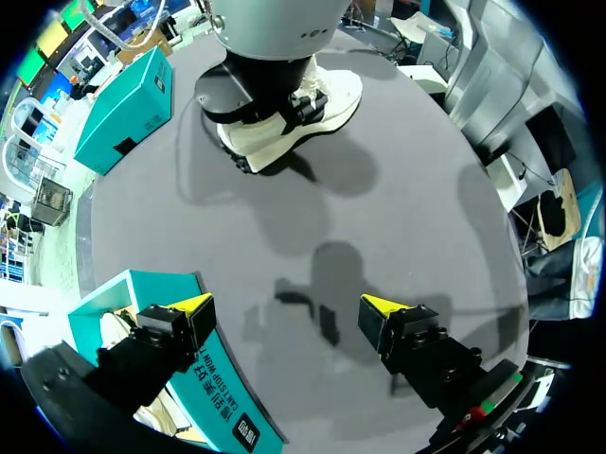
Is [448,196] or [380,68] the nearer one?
[448,196]

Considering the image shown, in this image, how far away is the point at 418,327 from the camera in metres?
0.064

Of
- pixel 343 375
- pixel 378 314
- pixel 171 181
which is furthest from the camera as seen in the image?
pixel 171 181

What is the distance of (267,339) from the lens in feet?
0.854

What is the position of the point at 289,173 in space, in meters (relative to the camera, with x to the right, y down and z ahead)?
(-0.012, -0.085, 0.315)

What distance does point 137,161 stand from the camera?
0.368 m

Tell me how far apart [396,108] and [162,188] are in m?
0.512

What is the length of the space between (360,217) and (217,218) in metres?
0.225

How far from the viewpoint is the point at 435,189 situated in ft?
0.935

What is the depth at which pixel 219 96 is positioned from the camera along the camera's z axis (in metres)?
0.161

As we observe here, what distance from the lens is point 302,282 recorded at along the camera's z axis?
27.5 centimetres

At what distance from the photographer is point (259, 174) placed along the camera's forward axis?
0.320 metres

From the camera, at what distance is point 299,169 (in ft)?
1.033

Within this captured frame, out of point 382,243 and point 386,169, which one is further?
point 386,169

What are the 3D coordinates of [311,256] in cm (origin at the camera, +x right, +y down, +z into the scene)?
(2.0, 4.3, 28.3)

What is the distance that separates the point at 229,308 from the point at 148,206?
0.271 m

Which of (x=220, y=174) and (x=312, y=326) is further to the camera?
(x=220, y=174)

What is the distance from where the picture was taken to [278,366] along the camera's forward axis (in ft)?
0.815

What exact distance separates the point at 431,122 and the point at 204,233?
0.499m

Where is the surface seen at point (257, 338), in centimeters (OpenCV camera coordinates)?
(-5.9, 16.7, 26.2)

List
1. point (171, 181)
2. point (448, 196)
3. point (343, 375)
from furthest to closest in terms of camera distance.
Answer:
point (171, 181) → point (448, 196) → point (343, 375)

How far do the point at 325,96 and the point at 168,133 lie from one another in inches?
14.66

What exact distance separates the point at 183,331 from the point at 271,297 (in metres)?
0.220
